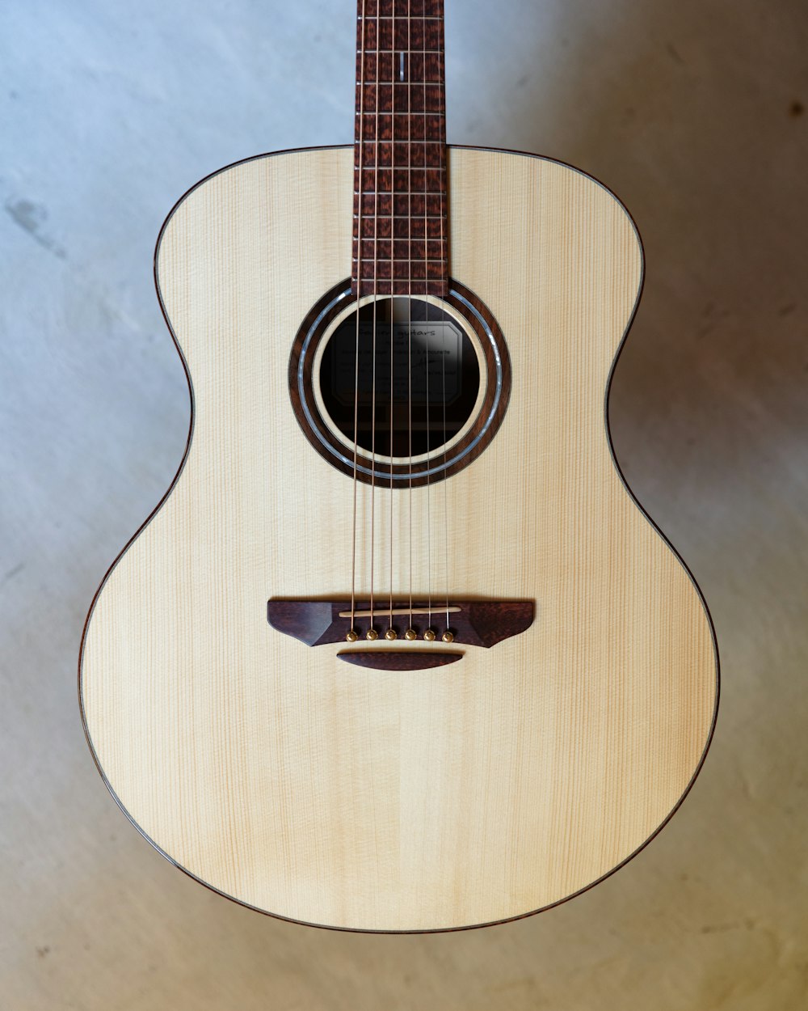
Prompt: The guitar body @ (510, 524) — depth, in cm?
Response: Approx. 68.4 cm.

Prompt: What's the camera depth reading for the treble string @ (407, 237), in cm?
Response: Approx. 67.7 cm.

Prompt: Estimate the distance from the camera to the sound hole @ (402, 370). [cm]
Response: Approx. 72.0 cm.

